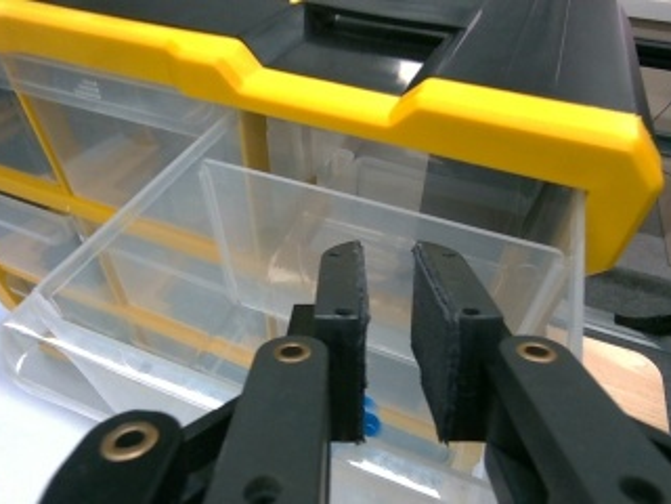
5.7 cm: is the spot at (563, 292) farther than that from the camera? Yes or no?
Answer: Yes.
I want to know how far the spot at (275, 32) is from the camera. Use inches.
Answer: 6.7 in.
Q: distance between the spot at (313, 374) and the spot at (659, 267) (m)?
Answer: 1.692 m.
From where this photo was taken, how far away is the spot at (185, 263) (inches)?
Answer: 6.1 in.
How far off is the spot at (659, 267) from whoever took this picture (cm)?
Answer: 140.6 cm.
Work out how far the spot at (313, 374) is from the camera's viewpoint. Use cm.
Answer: 6.5 cm.
